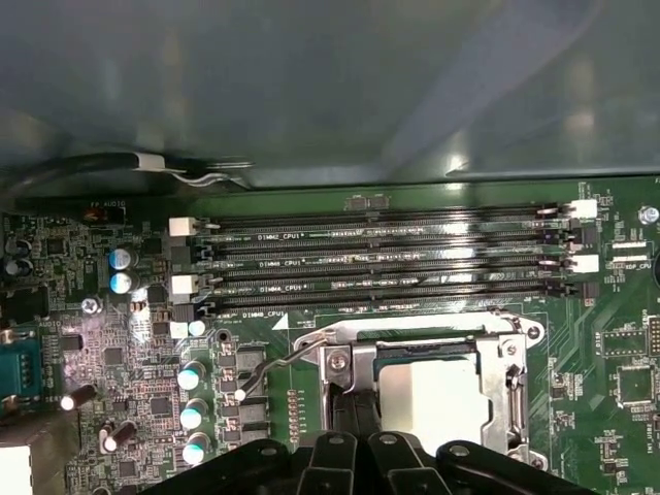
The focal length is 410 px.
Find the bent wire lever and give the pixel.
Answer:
(252, 382)

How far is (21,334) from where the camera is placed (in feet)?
0.510

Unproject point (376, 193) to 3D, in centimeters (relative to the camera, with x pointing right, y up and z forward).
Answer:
(1.9, 2.4, 16.4)

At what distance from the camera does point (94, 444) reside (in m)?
0.161

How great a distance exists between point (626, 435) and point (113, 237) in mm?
229

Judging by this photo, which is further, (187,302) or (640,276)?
(640,276)

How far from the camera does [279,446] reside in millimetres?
105

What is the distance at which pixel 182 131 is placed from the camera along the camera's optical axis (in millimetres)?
97

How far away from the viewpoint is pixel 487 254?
6.53 inches

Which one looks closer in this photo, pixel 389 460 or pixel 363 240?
pixel 389 460

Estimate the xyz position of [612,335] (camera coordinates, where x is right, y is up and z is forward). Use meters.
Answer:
(0.121, -0.035, 0.173)

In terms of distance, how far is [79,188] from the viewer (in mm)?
140

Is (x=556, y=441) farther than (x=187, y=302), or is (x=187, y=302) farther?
(x=556, y=441)

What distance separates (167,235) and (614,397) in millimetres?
199

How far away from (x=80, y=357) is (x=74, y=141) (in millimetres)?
99

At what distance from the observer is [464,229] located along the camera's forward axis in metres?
0.165

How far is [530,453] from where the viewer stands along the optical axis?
17.0cm

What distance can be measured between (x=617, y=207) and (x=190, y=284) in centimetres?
17.6
